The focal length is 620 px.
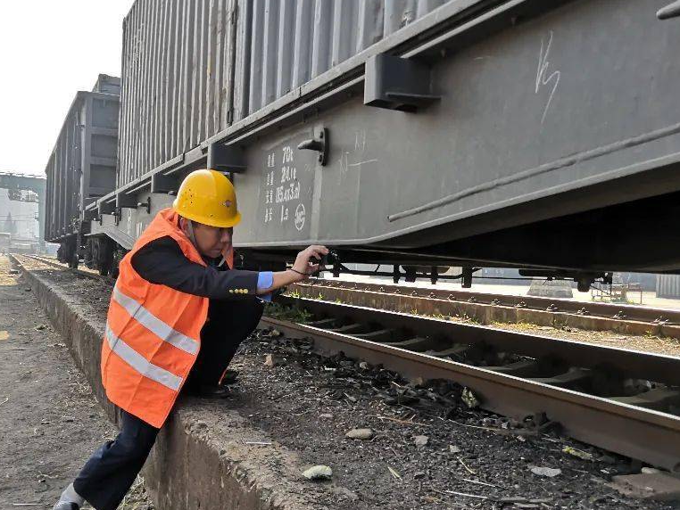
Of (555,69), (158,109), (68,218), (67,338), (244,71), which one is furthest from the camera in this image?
(68,218)

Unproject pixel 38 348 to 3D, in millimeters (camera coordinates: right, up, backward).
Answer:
(-3184, -998, -6736)

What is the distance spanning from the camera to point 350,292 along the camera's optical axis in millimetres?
10306

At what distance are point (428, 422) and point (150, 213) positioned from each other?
17.8 feet

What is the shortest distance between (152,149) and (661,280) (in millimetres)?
18959

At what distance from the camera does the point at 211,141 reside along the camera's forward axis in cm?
517

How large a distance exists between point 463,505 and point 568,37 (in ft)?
5.08

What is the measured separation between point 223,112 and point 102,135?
10509mm

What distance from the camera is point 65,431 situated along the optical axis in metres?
3.78

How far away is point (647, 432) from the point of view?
2383mm

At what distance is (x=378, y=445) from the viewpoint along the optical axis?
2541 millimetres

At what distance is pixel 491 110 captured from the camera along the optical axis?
2363 mm

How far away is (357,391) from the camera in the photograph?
11.3 ft

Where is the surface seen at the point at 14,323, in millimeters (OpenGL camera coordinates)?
(-4619, -986, -9090)

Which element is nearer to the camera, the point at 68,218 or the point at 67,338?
the point at 67,338

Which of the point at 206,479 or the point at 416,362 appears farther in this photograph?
the point at 416,362

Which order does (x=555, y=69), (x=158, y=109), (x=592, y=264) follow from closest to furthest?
(x=555, y=69) → (x=592, y=264) → (x=158, y=109)

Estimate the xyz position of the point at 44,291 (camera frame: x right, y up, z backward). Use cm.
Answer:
(-474, -60, -1027)

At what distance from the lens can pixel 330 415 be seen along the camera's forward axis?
292 cm

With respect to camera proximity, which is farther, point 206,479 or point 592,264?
point 592,264

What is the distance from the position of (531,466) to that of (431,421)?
64 cm

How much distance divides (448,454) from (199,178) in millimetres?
1595

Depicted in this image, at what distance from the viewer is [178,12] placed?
7227mm
